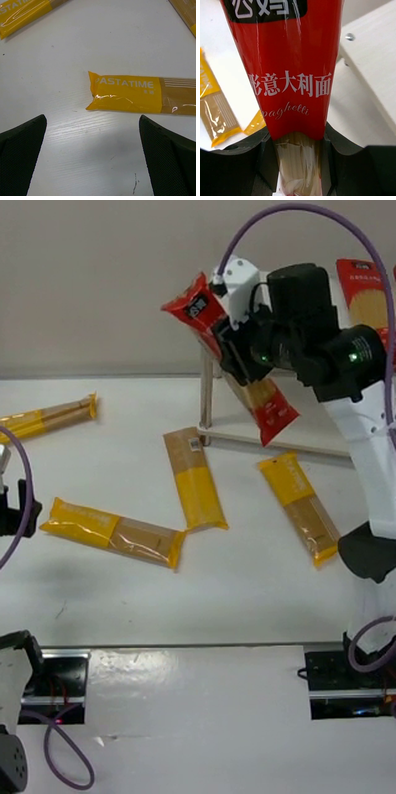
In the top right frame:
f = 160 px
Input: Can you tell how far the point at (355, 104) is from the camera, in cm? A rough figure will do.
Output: The depth is 52 centimeters.
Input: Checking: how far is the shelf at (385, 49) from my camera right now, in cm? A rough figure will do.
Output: 24 centimeters from the camera.
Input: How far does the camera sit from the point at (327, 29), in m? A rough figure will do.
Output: The point at (327, 29) sits about 0.07 meters away.
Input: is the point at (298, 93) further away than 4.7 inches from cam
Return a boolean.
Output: false
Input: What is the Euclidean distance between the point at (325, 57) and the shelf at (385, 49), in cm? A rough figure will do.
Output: roughly 21 centimeters
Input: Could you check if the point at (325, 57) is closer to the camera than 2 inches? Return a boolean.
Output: false
